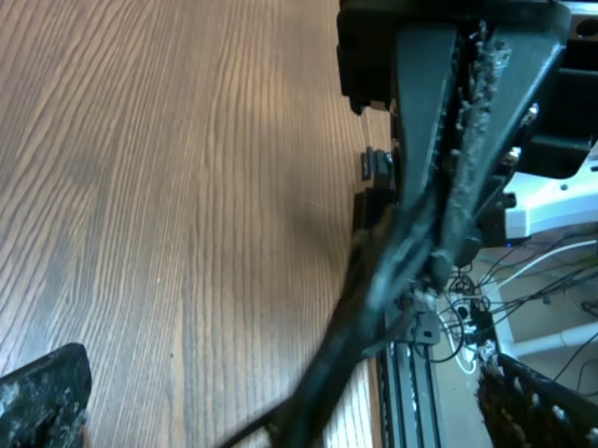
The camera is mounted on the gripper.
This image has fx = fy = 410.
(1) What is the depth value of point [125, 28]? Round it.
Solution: Around 47 cm
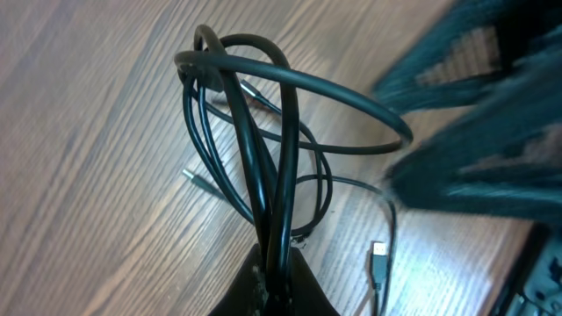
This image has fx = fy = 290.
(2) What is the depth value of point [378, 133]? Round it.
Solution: Around 32 cm
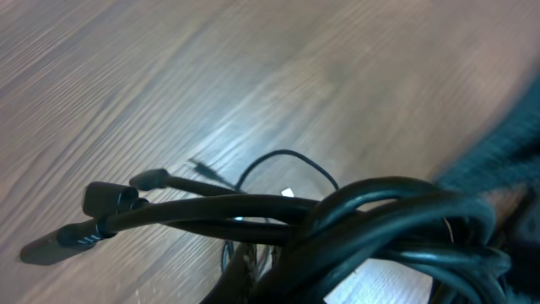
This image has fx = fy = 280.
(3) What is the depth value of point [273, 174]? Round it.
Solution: Around 35 cm
